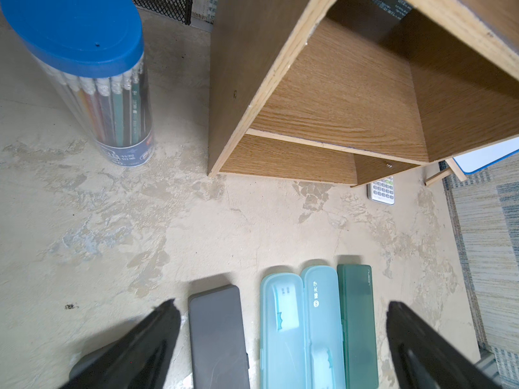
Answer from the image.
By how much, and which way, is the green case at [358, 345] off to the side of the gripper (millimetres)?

right: 132 mm

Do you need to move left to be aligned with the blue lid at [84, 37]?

yes

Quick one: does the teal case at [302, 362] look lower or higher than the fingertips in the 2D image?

lower

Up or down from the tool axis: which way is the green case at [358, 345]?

down

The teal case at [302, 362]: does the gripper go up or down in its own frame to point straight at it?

down

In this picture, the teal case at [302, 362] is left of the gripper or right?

right

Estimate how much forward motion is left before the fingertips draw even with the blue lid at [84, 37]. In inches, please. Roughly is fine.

approximately 4 in

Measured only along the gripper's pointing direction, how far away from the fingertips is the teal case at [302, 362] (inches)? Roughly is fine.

approximately 5 in

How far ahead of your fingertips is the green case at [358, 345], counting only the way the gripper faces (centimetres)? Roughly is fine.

approximately 17 cm

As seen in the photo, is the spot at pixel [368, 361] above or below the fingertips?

below

